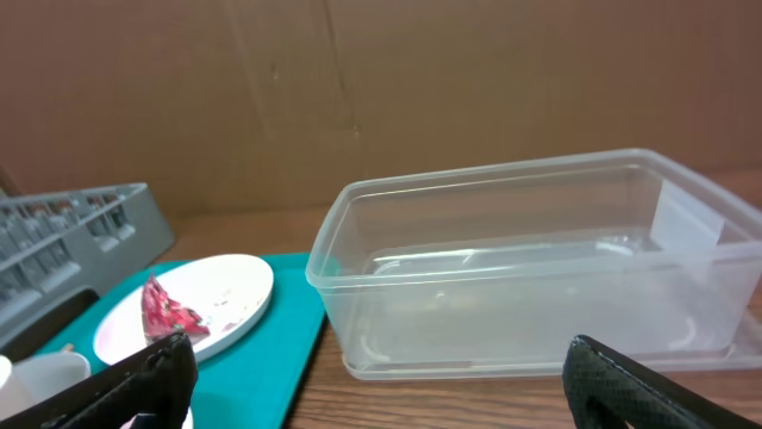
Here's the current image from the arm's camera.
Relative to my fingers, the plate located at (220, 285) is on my left.
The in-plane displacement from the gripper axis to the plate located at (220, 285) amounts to 7.7 in to the left and 8.1 in down.
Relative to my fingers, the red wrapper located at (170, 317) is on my left.
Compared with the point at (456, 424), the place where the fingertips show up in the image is higher.
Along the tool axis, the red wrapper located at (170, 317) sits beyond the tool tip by 9.7 in.
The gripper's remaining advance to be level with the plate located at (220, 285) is 12.6 in.
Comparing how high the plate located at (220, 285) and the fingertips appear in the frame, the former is higher.
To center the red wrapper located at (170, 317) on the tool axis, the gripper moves 8.6 in to the left and 7.6 in down.
